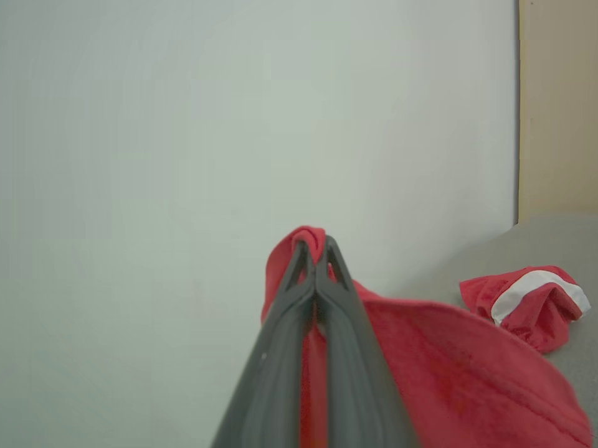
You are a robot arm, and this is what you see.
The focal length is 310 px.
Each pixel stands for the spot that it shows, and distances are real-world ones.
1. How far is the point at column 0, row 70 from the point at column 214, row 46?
26.4 centimeters
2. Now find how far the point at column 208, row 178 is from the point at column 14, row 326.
29.7 centimeters
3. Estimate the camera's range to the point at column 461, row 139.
98.0 centimeters
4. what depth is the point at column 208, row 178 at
48.0 centimeters
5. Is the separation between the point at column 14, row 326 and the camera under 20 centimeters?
no
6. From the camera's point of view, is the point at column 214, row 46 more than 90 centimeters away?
no
